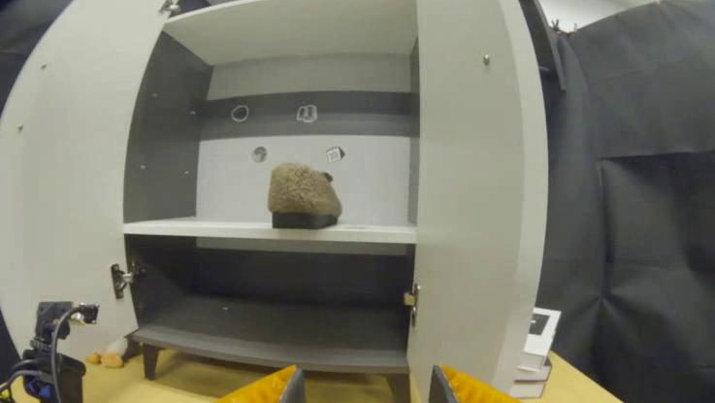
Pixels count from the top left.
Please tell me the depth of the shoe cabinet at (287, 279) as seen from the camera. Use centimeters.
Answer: 63 cm
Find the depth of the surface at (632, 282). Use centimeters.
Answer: 71 cm
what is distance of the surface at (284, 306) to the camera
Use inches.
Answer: 22 in
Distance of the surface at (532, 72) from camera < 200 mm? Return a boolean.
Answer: true
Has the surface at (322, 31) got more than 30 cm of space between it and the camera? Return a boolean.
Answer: true
